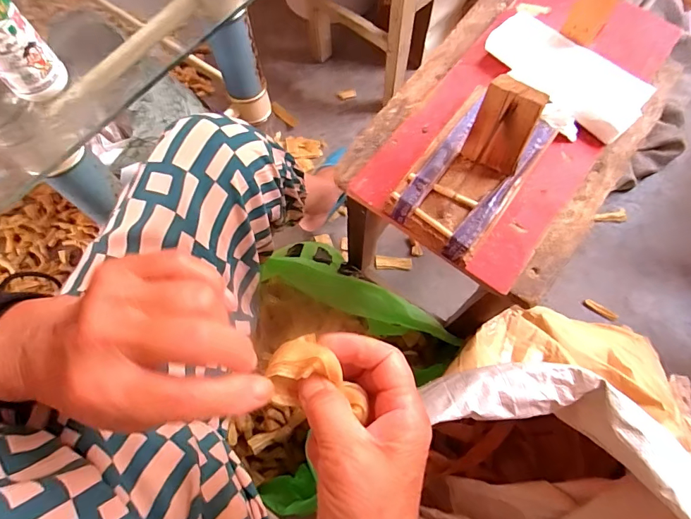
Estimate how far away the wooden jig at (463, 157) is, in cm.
33.8
